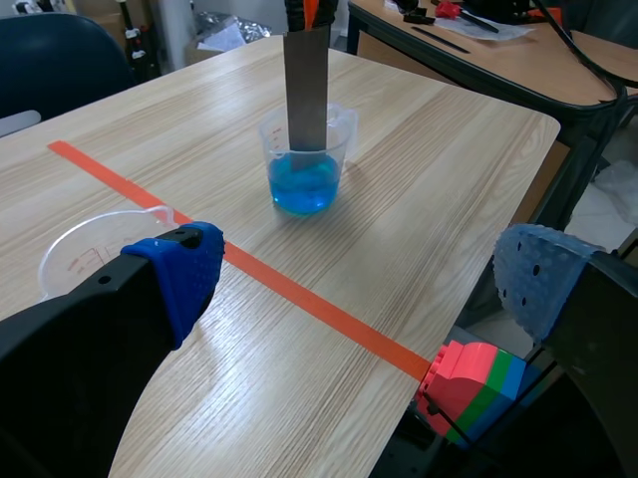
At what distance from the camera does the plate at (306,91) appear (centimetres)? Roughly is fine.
Approx. 35 cm.
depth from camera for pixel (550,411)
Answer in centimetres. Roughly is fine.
Approx. 23 cm.
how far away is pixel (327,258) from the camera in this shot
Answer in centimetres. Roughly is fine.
Approx. 39 cm.
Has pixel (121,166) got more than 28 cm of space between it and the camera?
Yes.
